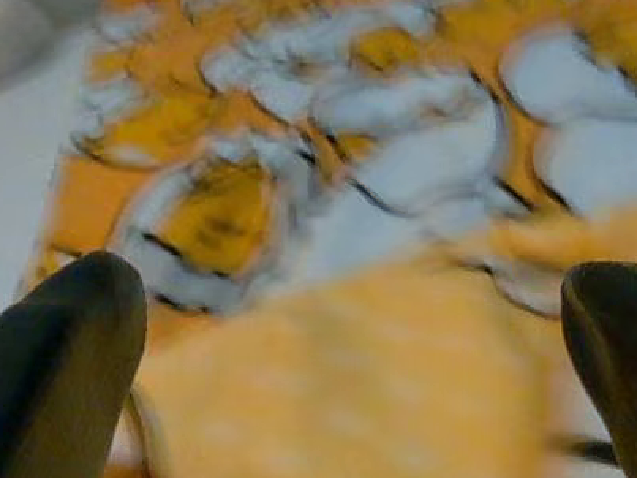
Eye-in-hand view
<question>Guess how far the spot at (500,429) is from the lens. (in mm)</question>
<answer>It's about 204 mm away.</answer>
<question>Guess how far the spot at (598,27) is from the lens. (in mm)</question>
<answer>It's about 542 mm away.</answer>
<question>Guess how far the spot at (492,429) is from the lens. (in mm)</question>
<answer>It's about 205 mm away.</answer>
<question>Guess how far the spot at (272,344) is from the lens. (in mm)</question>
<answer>It's about 263 mm away.</answer>
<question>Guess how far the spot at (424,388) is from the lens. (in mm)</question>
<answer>It's about 226 mm away.</answer>
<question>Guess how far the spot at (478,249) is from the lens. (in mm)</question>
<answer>It's about 322 mm away.</answer>
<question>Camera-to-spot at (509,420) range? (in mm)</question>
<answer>About 205 mm from the camera.</answer>
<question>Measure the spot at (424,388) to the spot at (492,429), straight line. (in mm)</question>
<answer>Roughly 29 mm in a straight line.</answer>
